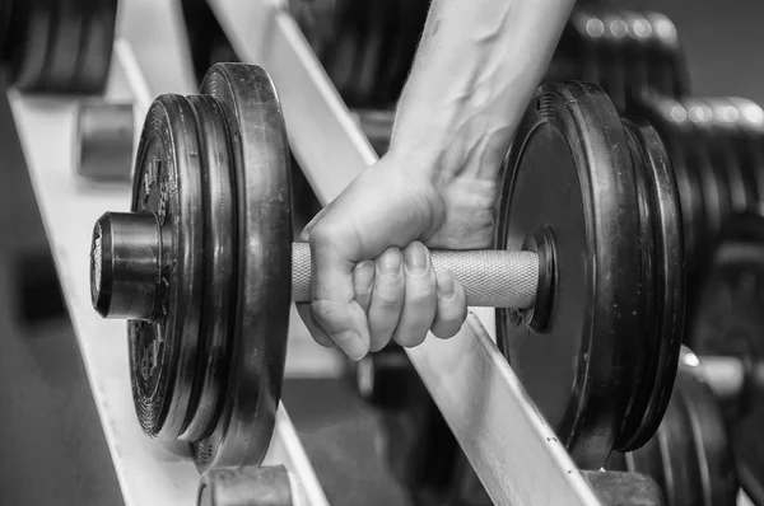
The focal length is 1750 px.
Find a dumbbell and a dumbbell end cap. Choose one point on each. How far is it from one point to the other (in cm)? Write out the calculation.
Dumbbell: pixel (254, 267), depth ≈ 87.2 cm
Dumbbell end cap: pixel (125, 266), depth ≈ 90.0 cm
Offset across the image ≈ 6.8 cm
Depth offset = 90.0 - 87.2 = 2.8 cm
Distance = √(offset across the image² + depth offset²) = √(6.8² + 2.8²) = 7.4 cm
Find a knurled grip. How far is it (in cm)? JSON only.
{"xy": [467, 268], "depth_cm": 95.2}
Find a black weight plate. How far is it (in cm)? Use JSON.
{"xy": [255, 266], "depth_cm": 87.2}
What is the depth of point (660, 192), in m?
0.950
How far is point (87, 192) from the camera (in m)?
1.201
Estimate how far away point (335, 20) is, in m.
1.417
